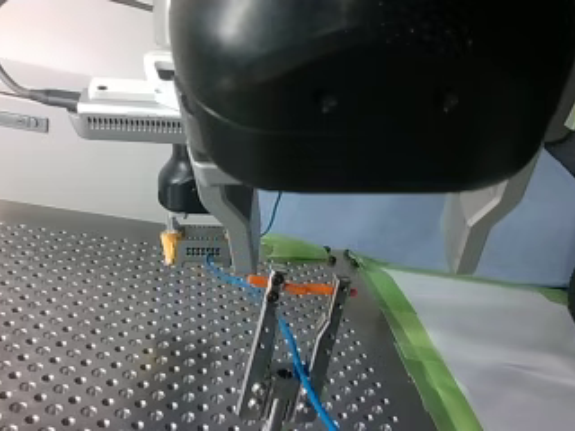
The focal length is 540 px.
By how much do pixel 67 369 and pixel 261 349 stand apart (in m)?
0.234

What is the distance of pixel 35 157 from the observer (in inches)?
40.77

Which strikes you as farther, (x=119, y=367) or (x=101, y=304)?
(x=101, y=304)

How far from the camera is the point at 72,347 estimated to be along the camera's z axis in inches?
15.73

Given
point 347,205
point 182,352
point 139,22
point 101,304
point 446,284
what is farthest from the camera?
point 139,22

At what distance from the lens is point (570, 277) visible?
0.803 metres

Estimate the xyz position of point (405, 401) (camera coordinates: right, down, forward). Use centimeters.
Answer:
(9.2, 14.6, 42.1)

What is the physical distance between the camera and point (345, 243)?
76.5 centimetres

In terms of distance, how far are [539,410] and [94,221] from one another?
0.491 meters

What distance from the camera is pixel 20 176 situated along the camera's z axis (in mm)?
1044

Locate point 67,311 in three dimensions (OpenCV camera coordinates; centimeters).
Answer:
(-17.4, 7.7, 44.2)

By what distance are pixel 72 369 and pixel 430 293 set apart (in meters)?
0.420

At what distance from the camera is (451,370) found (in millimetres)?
487

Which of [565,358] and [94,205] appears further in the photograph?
[94,205]

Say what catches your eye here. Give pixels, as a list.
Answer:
- orange clip (304,290)
- cable (295,351)

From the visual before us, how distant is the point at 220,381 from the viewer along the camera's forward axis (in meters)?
0.400

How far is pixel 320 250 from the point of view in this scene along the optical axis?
67.6 cm

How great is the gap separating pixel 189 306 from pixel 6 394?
0.172 meters
